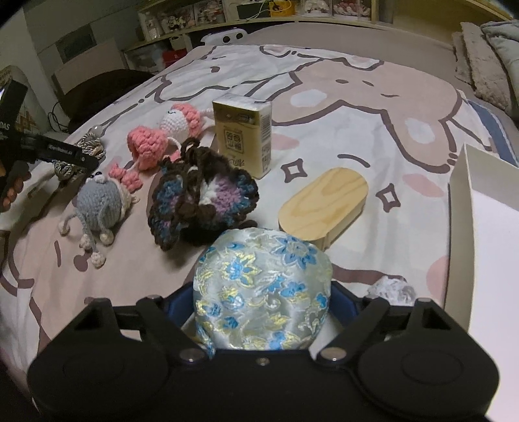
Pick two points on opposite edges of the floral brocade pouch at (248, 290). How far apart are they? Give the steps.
Real span ≈ 7.2 cm
Opposite edges: (193, 294), (331, 284)
Span in pixels = √((331 − 193)² + (294 − 284)²) = 138 px
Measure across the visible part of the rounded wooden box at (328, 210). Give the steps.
Real span ≈ 4.9 cm
Opposite edges: (305, 187), (347, 228)
Span in pixels = √((347 − 305)² + (228 − 187)²) = 59 px
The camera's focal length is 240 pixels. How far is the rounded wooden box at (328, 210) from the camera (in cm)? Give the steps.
Distance = focal length × real span / span in pixels = 240 × 4.9 / 59 = 19.9 cm
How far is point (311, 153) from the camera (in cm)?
25.2
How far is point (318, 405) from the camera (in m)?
0.039
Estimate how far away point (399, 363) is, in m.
0.046
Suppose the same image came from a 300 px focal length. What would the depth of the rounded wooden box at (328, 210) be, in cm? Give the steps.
Distance = focal length × real span / span in pixels = 300 × 4.9 / 59 = 24.9 cm
